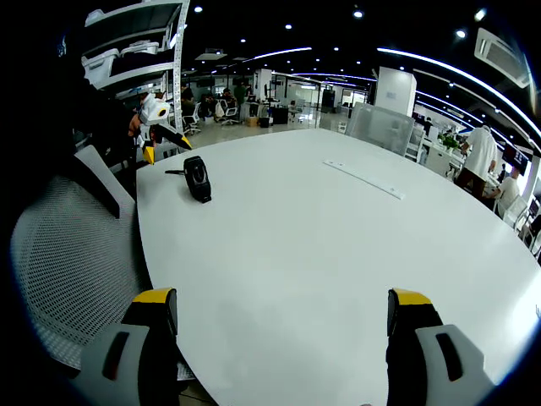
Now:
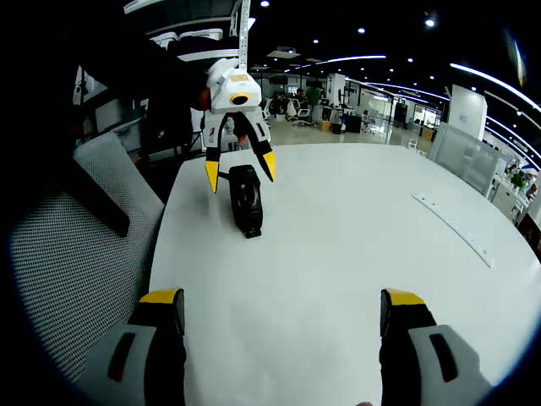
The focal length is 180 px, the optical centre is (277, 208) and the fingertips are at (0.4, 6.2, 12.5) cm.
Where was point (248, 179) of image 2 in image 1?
[198, 163]
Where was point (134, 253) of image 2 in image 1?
[125, 235]
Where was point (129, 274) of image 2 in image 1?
[124, 257]
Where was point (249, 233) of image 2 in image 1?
[204, 199]
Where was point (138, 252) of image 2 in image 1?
[126, 235]
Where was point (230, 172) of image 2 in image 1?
[185, 163]
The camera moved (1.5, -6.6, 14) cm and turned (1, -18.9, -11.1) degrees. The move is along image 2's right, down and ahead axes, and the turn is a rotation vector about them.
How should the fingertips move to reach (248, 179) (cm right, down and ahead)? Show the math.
Same point in image 1: (198, 163)
Lens distortion: too large to triangulate
Depth by eye ≈ 25.6 cm
Right of the camera ≈ -4.3 cm
Down from the camera ≈ -4.1 cm
From the fingertips = (right, down, depth) − fingertips = (-4.3, -4.1, 25.6) − (0.4, 6.2, 12.5) = (-4.7, -10.3, 13.1) cm
Between the fingers? no
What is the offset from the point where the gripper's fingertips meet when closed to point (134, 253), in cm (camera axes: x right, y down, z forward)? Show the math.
Same point in image 1: (125, 235)
Lens distortion: too large to triangulate
Depth by eye ≈ 21.0 cm
Right of the camera ≈ -22.4 cm
Down from the camera ≈ 7.1 cm
From the fingertips = (right, down, depth) − fingertips = (-22.4, 7.1, 21.0) − (0.4, 6.2, 12.5) = (-22.8, 0.9, 8.5) cm
Between the fingers? no
